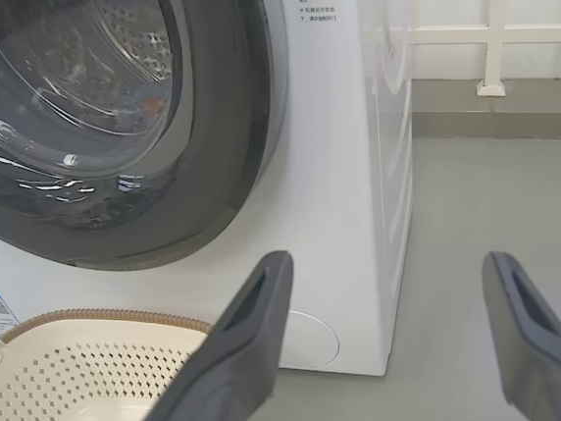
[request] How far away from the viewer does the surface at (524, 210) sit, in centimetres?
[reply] Estimated at 83.9 centimetres.
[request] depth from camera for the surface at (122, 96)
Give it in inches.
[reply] 19.3 inches from the camera.
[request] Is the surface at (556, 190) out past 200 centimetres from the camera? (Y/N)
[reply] N
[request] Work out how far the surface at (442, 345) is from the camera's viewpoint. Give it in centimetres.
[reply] I'd estimate 62.6 centimetres.
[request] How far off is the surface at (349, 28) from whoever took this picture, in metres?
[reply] About 0.355 metres from the camera.
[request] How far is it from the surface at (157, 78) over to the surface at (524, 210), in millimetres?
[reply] I'd say 689 millimetres.
